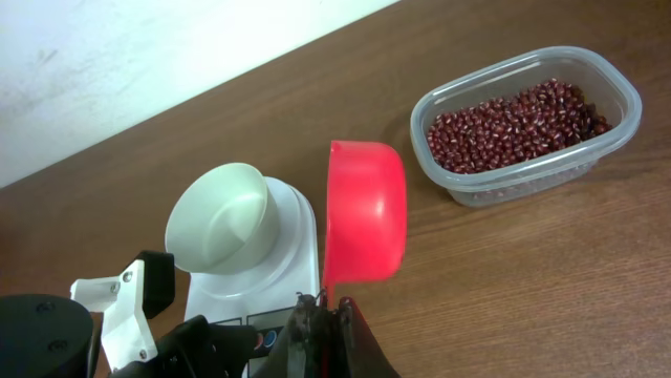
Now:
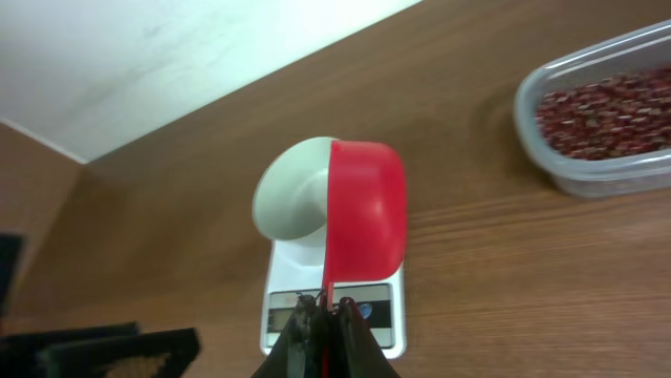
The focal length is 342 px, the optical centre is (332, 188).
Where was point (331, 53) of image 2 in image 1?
[249, 80]
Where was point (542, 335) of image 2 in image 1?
[447, 337]
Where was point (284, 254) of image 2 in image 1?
[200, 285]
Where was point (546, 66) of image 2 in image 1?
[433, 92]
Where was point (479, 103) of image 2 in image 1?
[385, 126]
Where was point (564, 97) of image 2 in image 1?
[449, 119]
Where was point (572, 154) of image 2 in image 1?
[459, 169]
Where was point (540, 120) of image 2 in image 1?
[431, 139]
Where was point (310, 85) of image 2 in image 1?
[228, 112]
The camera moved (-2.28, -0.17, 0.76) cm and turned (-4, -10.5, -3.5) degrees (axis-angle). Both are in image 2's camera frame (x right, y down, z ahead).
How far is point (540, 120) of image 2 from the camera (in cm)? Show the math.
Match in image 1: (431, 139)
Lens distortion: small
Without the rotation = (431, 139) rotated by (4, 10.5, 3.5) degrees = (509, 118)
Shift in x = 509 − 540 = -31 px
Pixels from centre = 509 − 332 = 177 px
Depth = (focal length × move right − pixels from centre × move ahead) ÷ shift = (342 × (-2.28) − 177 × 0.76) ÷ (-31) = (-779.76 − 134.52) ÷ (-31) = -914.28 ÷ (-31) = 29.5 cm
